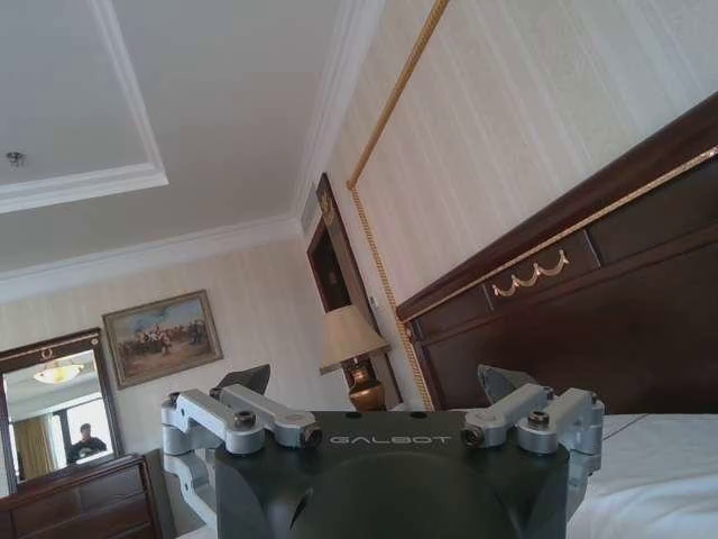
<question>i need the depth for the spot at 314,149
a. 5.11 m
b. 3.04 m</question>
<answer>b</answer>
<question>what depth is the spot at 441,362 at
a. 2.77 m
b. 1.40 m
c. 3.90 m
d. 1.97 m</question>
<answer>d</answer>
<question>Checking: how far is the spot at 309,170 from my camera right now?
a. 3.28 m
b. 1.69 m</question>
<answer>a</answer>
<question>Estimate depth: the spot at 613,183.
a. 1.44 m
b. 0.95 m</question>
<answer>b</answer>
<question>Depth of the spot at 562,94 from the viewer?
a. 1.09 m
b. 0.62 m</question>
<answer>a</answer>
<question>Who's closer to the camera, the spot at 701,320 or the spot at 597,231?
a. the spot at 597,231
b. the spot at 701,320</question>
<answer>b</answer>
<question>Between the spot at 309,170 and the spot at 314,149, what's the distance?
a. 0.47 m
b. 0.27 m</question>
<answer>b</answer>
